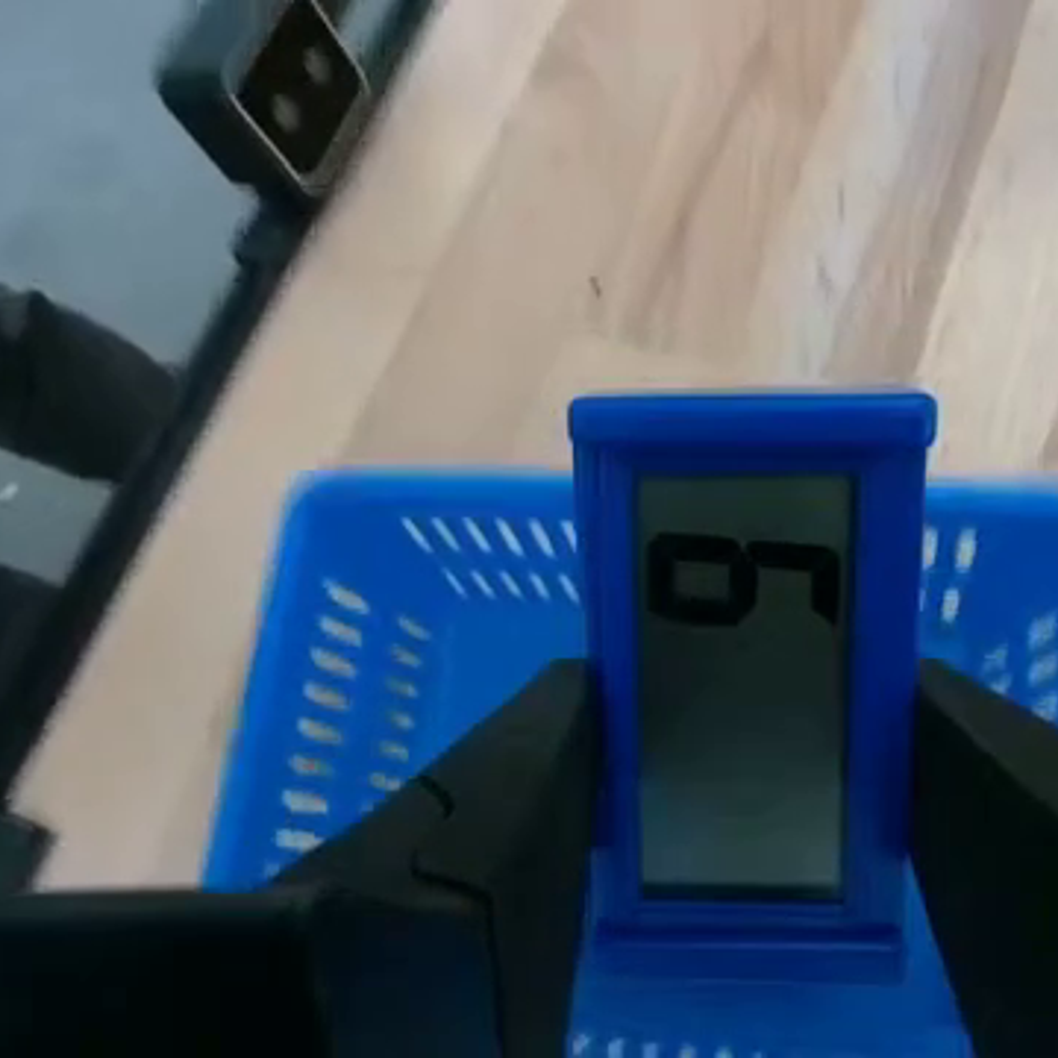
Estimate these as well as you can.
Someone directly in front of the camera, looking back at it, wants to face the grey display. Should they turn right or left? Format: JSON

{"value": "left"}

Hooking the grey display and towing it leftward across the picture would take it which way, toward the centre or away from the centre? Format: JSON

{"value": "toward the centre"}

